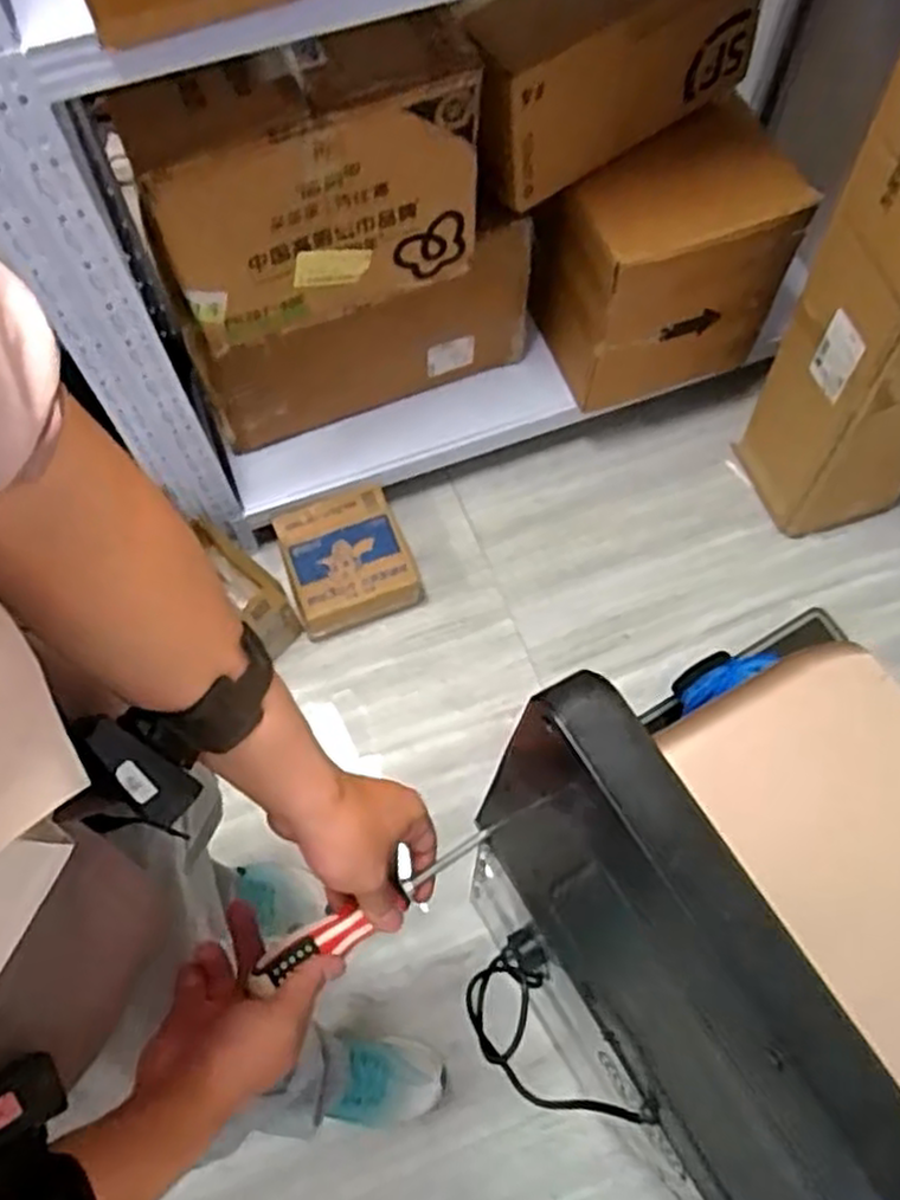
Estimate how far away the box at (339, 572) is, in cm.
150.7
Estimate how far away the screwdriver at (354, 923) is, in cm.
57.9
